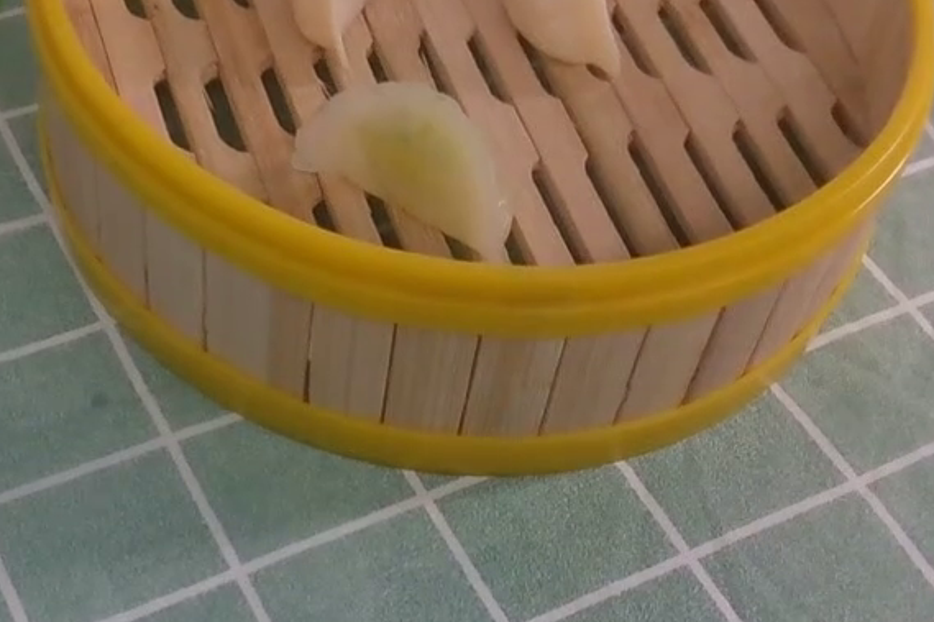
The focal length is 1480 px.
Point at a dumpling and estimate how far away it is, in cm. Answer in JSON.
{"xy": [388, 135], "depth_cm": 34.8}
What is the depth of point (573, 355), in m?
0.32
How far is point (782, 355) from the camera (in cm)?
36.1
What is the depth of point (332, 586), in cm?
33.7
